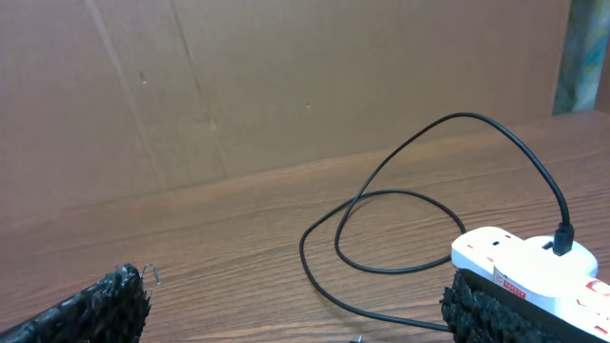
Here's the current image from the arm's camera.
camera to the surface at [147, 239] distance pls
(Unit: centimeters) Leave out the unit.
49.6
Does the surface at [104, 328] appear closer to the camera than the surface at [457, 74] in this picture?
yes
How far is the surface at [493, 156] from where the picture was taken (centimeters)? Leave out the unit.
50.5
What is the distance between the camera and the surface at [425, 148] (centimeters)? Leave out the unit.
58.4
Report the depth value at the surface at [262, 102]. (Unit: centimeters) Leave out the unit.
60.2
